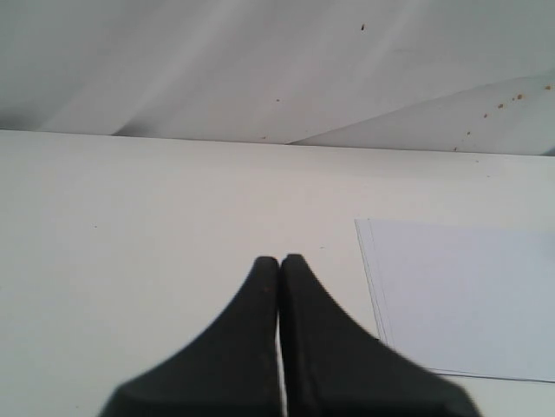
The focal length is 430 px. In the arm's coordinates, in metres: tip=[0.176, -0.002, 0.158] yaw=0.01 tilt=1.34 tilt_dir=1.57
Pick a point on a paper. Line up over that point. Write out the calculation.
Paper: at (468, 294)
Going straight down, the gripper lands: below the image
Offset right in the image ≈ 0.192 m
Offset up in the image ≈ 0.200 m
Image right, in the arm's axes = (cos(yaw), sin(yaw)) = (cos(0.01), sin(0.01)) = (1.000, 0.010)
Image up, in the arm's axes = (-sin(yaw), cos(yaw)) = (-0.010, 1.000)
Move = offset right × image right + offset up × image up = 0.192 × (1.000, 0.010) + 0.200 × (-0.010, 1.000) = (0.190, 0.202) m
Goal = tip + move = (0.176, -0.002) + (0.190, 0.202) = (0.366, 0.200) m
Distance to move = √(0.190² + 0.202²) = 0.277 m
Lined up before the move (within 0.02 m)? 0.277 ≥ 0.02, so no
